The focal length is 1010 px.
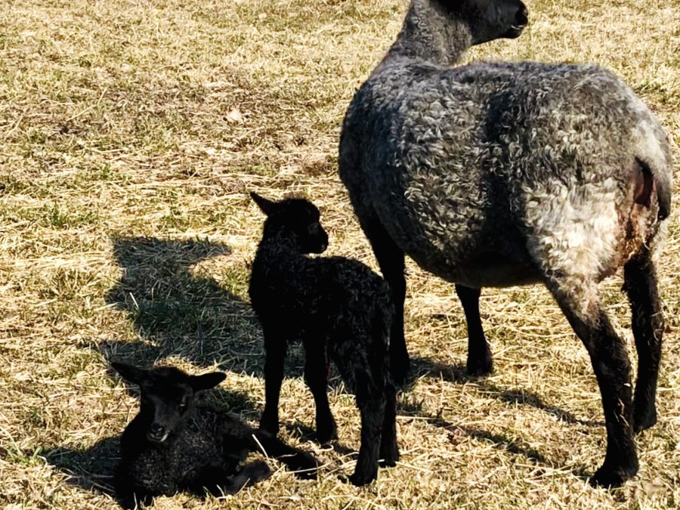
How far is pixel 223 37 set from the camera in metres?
12.9

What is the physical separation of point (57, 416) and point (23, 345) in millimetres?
937

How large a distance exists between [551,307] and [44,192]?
4.41 metres

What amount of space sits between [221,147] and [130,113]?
1.25 meters

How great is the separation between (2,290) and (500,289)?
3.49 m

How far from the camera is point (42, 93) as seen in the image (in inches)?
420

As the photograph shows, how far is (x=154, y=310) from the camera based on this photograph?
679 centimetres

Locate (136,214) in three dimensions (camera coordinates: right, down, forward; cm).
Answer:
(-167, -33, 831)

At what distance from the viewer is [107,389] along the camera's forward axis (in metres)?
5.89

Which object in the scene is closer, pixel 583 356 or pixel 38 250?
pixel 583 356

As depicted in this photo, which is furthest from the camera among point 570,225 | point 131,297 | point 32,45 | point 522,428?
point 32,45

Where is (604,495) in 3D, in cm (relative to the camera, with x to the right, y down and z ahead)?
(129, 117, 491)

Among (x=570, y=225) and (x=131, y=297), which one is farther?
(x=131, y=297)

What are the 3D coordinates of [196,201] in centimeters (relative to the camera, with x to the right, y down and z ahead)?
(-121, -45, 856)

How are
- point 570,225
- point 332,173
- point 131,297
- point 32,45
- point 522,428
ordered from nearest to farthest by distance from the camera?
point 570,225, point 522,428, point 131,297, point 332,173, point 32,45

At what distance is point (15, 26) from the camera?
42.1 ft

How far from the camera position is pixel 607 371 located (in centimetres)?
477

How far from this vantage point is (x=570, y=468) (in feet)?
16.9

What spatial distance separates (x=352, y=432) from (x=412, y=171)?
1.48 metres

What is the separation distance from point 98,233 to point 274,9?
24.1ft

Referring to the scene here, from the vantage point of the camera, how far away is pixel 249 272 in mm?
7408

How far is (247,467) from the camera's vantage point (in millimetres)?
5017
